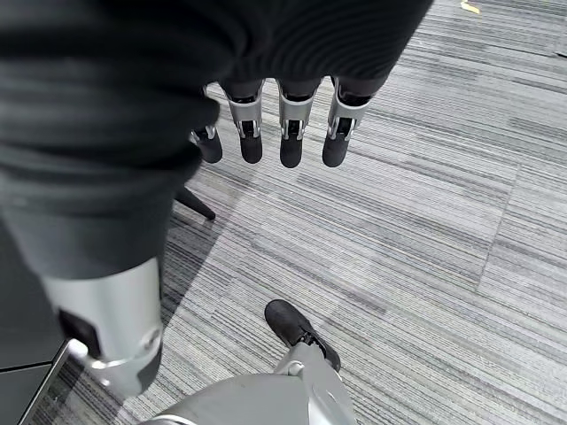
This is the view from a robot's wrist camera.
Operator: Of the spot at (368,247) and the spot at (330,53), which is a longer way from the camera?
Robot: the spot at (368,247)
Operator: Of the spot at (244,21) and the spot at (364,409), which is a longer way from the camera?
Robot: the spot at (364,409)
Operator: Of the spot at (558,149) and the spot at (24,114), which is a longer way from the camera?
Robot: the spot at (558,149)
Operator: depth of the spot at (115,14)
Give it in centimetres.
Robot: 4.6 cm
Operator: Tell me how far it is between the spot at (330,53) and the spot at (115,14). Give it in centimetres.
Robot: 5.2 cm
Operator: What's the straight distance from the spot at (24,114) over to the spot at (364,409) in centimetres?
Robot: 61.8 cm
Operator: So how far is the spot at (368,247) from the spot at (244,21) in centimetres?
Robot: 58.5 cm
